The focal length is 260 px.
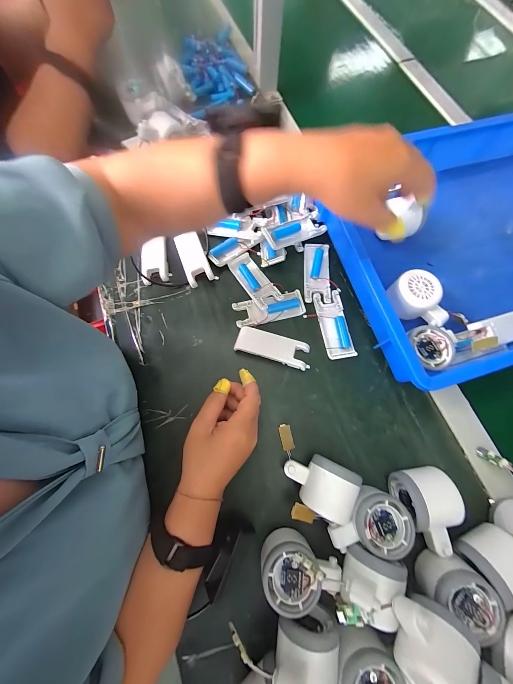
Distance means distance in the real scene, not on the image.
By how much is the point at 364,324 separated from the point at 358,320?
0.011 meters

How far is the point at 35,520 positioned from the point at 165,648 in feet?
0.625

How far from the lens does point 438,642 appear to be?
0.718ft

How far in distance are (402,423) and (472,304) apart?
0.223 m

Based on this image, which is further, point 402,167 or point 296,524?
point 296,524

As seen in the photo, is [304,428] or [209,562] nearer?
[209,562]

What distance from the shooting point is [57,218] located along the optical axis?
0.212 meters

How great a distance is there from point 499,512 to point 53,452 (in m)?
0.474

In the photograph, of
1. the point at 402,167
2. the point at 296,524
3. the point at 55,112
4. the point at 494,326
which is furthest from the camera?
the point at 55,112

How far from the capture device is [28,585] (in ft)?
0.567

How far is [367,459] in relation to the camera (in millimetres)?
335

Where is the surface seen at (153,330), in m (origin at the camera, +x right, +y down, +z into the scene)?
(-0.155, -0.017, 0.386)

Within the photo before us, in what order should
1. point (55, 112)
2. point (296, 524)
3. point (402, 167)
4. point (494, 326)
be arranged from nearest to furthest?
1. point (402, 167)
2. point (296, 524)
3. point (494, 326)
4. point (55, 112)

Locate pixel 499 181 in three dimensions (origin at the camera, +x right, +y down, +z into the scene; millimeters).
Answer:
(448, -295, 472)

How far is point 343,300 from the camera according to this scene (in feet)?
1.315

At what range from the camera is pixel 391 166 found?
0.209 m

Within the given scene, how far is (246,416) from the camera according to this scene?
27.5 cm

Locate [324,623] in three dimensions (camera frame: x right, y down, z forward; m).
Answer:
(0.069, 0.284, 0.259)

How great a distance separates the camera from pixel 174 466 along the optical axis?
318mm

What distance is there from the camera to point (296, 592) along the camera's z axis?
255 millimetres

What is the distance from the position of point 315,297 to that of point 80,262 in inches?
11.85

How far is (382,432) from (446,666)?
19.9 centimetres

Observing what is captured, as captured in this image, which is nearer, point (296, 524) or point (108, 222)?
point (108, 222)
